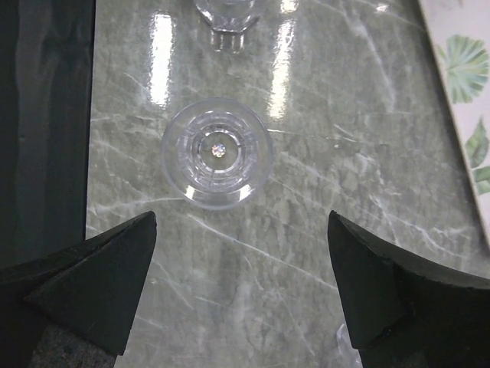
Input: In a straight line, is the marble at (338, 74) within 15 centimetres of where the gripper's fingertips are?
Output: no
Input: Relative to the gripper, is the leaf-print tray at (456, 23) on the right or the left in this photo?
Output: right
